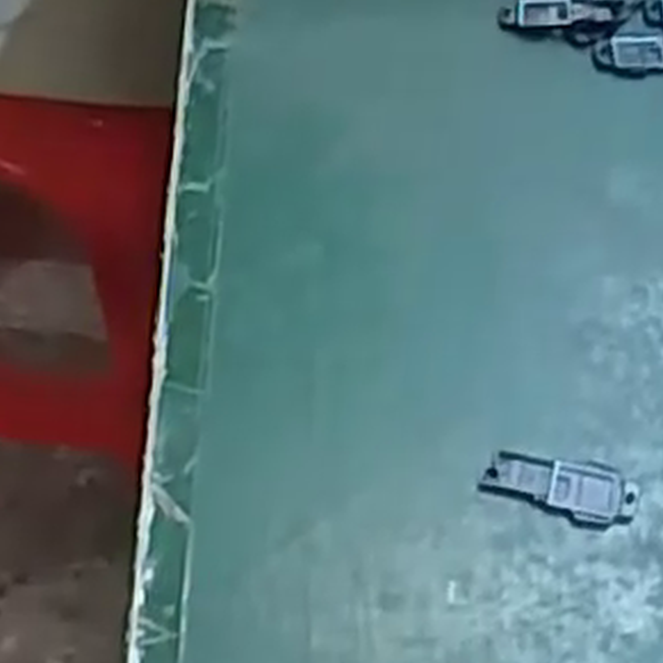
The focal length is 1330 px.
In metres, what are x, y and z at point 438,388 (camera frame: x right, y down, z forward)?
(0.029, 0.016, 0.363)

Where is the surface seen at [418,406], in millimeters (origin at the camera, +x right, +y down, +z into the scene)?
(24, 20, 360)

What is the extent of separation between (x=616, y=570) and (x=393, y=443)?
0.067 metres

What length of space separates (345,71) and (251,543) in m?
0.167

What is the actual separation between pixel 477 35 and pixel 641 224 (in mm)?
92

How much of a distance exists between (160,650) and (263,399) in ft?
0.239

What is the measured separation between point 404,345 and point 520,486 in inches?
2.16

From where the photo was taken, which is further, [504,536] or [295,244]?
[295,244]

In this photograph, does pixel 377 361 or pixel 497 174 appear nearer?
pixel 377 361

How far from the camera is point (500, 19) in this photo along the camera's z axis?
440mm

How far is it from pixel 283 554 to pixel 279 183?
123 millimetres

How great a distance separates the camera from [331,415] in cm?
36.0

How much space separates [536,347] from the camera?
1.208 feet

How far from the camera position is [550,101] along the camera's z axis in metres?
0.423

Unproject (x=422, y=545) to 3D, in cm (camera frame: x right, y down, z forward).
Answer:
(2.3, 5.4, 33.4)

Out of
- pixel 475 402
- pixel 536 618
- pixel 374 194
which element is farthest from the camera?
pixel 374 194

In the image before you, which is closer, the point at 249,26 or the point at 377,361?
the point at 377,361

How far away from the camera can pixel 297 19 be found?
439 mm

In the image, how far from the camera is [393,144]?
1.368ft

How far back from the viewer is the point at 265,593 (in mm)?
326

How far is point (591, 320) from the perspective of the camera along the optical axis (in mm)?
374

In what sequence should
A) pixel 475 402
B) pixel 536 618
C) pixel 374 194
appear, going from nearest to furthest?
pixel 536 618 < pixel 475 402 < pixel 374 194

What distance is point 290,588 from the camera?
1.072 feet
